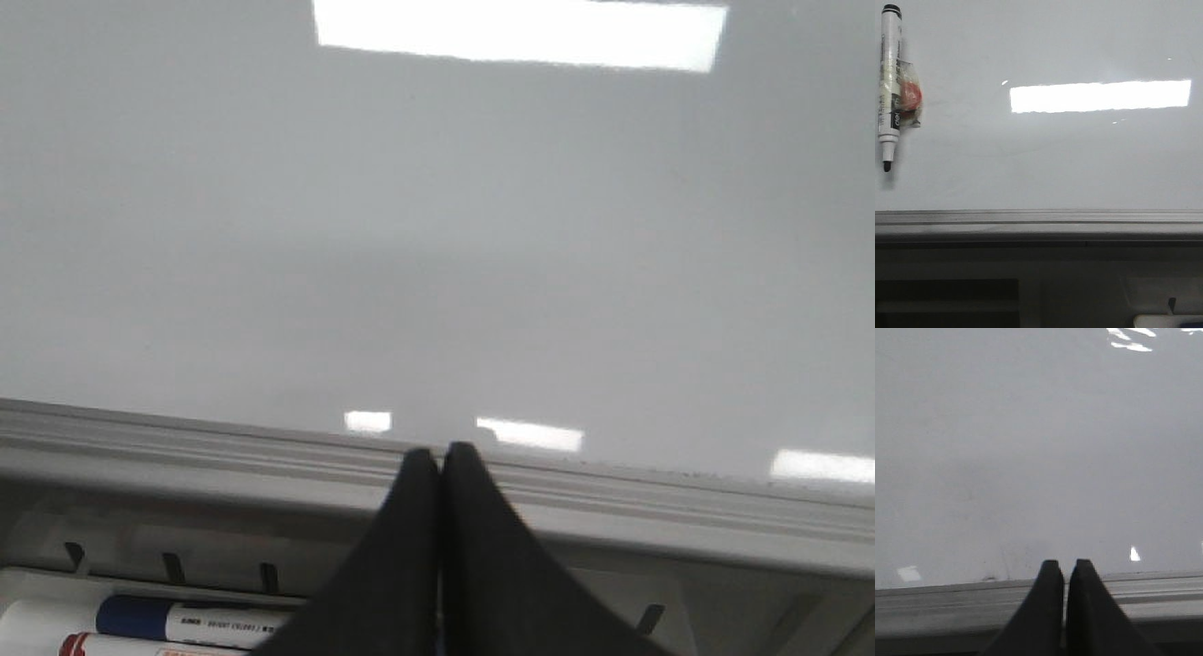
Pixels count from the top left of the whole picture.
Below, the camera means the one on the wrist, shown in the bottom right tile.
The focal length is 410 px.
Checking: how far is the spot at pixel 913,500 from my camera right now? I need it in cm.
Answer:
Approximately 18.4 cm.
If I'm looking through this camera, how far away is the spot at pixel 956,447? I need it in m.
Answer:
Approximately 0.183 m.
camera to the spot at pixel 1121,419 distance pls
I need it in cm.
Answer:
Approximately 17.8 cm.
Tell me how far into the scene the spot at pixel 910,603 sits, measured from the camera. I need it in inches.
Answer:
Approximately 7.3 in.
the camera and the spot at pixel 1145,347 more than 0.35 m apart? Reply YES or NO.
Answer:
NO.
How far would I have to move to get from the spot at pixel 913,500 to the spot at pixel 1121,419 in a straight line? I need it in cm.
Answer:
Approximately 9.7 cm.
